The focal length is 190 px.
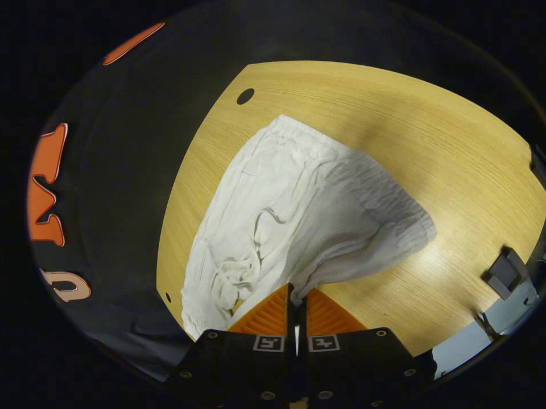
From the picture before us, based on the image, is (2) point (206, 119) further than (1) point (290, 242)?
Yes

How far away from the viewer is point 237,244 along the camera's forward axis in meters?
0.296

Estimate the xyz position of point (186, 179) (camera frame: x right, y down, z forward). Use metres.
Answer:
(-0.245, -0.081, 0.466)

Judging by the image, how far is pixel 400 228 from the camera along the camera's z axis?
154mm

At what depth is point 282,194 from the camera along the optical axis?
0.251 metres

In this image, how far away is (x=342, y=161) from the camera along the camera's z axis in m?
0.206

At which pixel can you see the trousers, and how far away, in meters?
(298, 210), 0.234 meters

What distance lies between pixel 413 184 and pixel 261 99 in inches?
13.38

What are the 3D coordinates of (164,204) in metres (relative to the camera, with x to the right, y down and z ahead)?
(-0.371, -0.004, 0.537)

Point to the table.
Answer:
(440,142)

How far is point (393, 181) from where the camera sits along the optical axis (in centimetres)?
17.1

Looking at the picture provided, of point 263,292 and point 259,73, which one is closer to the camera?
point 263,292

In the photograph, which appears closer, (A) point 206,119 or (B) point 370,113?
(B) point 370,113

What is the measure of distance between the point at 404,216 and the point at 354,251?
7.1cm

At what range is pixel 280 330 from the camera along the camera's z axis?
73mm

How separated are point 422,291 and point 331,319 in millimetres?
154

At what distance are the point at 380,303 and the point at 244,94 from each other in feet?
1.767

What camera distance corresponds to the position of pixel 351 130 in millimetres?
211

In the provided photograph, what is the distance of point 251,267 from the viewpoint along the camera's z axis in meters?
0.273
